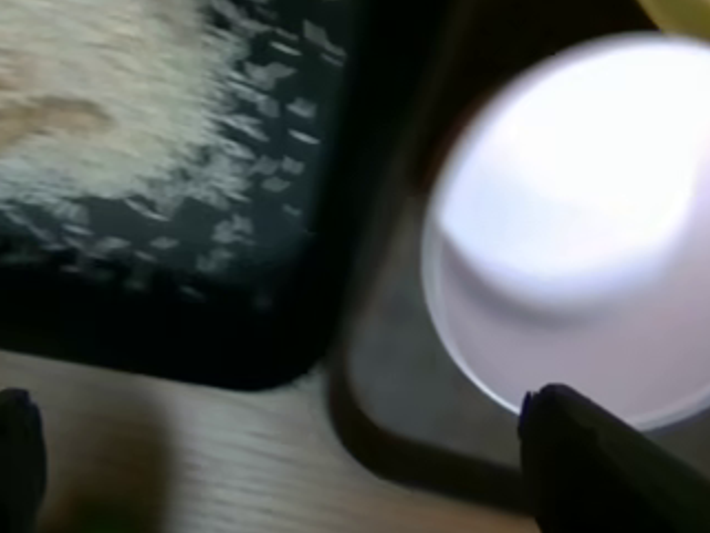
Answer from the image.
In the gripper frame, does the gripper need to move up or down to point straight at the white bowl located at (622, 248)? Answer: Down
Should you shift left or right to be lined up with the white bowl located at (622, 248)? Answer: Right
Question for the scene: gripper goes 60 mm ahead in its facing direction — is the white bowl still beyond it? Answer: Yes
